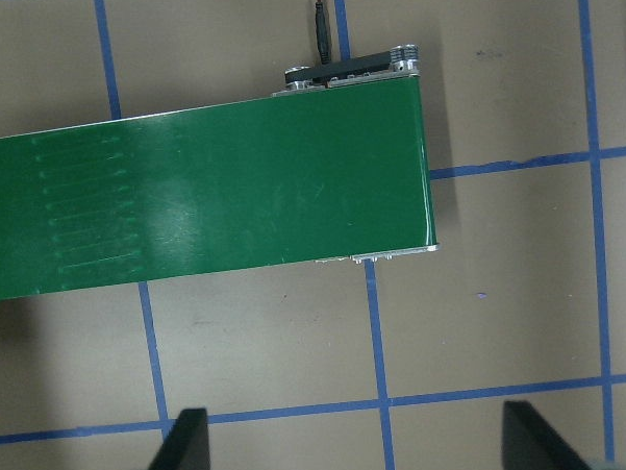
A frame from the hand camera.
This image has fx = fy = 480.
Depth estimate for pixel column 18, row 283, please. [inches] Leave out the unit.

17.6

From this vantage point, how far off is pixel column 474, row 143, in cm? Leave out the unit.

48.8

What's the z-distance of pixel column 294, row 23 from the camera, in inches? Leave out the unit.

19.0

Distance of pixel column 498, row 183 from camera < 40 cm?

No

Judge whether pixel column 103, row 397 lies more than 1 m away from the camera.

No

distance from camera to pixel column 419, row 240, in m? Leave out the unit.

0.427

